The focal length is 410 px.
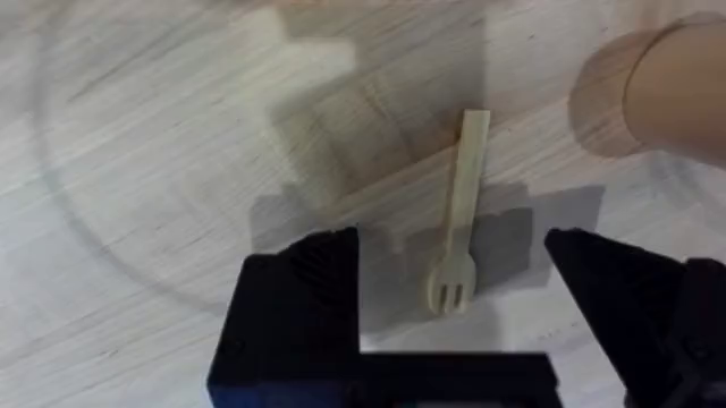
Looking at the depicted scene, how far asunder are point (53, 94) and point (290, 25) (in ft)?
0.343

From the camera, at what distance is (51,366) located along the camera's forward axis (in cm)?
22.4

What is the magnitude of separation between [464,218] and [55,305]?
215 mm

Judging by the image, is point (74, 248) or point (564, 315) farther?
point (564, 315)

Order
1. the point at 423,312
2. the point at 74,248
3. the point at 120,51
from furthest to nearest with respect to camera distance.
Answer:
the point at 423,312
the point at 74,248
the point at 120,51

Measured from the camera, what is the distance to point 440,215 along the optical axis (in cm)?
21.4

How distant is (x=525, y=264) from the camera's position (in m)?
0.232

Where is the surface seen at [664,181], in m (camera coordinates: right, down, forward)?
(0.163, -0.014, 0.221)

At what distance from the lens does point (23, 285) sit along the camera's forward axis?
0.671 feet

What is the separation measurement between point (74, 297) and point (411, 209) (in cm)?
17.7

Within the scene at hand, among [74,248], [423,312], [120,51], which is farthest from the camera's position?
[423,312]

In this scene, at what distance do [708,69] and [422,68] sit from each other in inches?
4.36

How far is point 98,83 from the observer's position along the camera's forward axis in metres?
0.175

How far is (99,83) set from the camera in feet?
0.574

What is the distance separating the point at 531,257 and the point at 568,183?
0.045 m

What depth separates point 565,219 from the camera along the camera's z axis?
0.223 meters

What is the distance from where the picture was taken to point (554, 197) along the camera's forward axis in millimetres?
217

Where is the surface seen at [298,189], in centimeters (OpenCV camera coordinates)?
(-3.0, -0.9, 20.1)

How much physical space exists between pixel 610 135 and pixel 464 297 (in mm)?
113

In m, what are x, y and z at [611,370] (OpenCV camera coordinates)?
(0.166, 0.106, 0.271)

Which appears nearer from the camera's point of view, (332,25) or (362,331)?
(332,25)

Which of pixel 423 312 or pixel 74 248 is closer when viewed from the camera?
pixel 74 248

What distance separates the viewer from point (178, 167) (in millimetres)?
191
